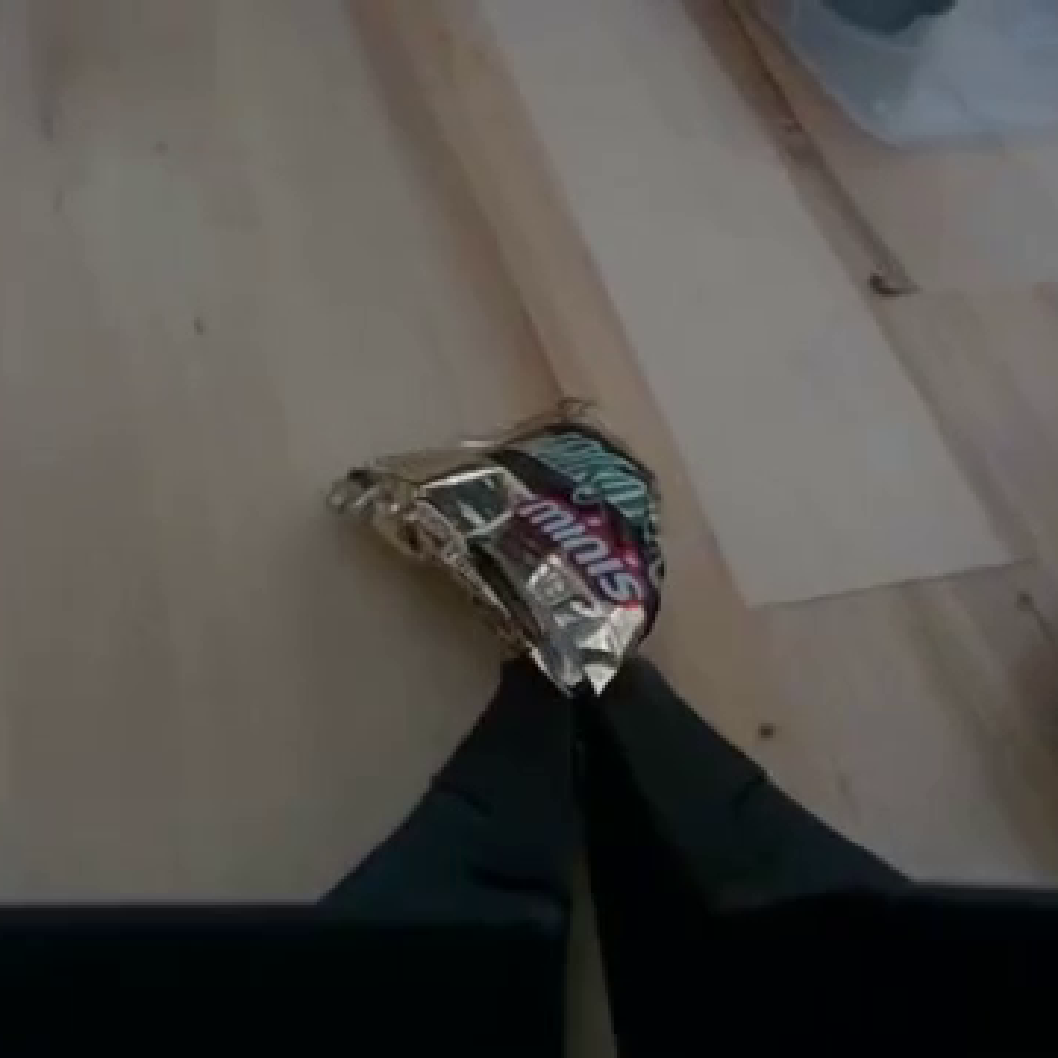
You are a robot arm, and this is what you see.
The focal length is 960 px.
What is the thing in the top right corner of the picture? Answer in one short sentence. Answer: It looks like a translucent plastic container.
Could you estimate how far the mini bar at column 521, row 530 is from the camera (metres)? Answer in JSON. Answer: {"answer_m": 0.108}
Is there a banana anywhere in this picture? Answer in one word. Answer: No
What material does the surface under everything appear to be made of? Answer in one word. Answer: Wood
How wide do my fingers need to spread to hold the mini bar at column 521, row 530 (metres)? Answer in JSON. Answer: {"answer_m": 0.033}
